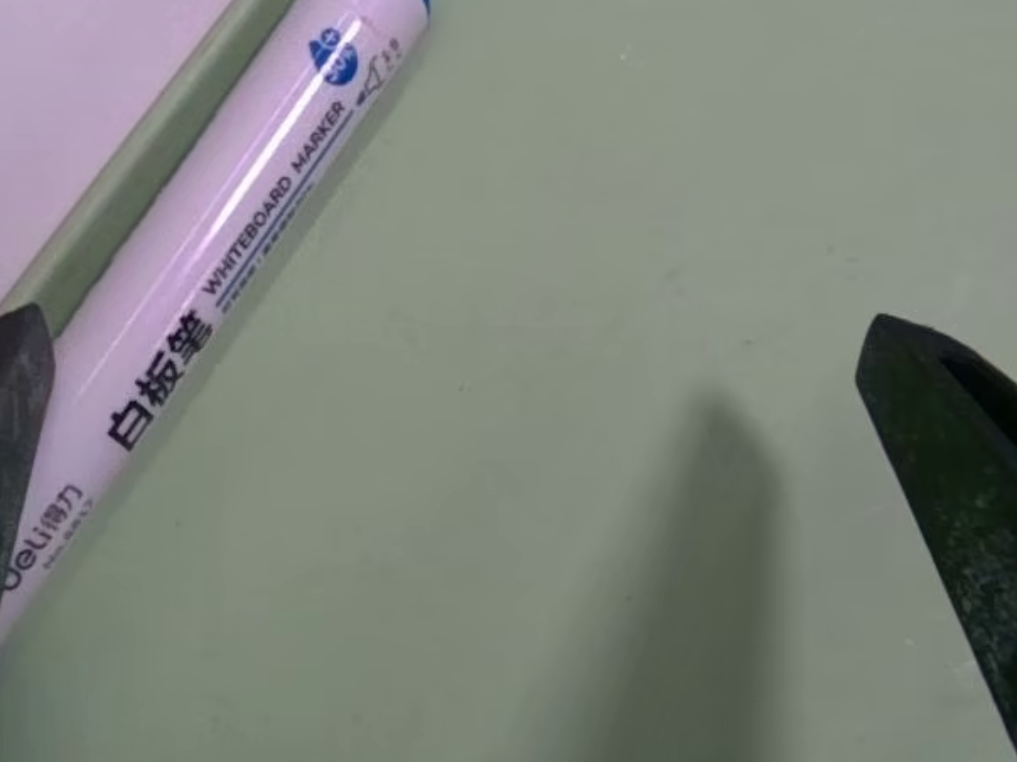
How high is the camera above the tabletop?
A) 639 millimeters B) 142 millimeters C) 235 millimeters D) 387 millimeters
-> B)
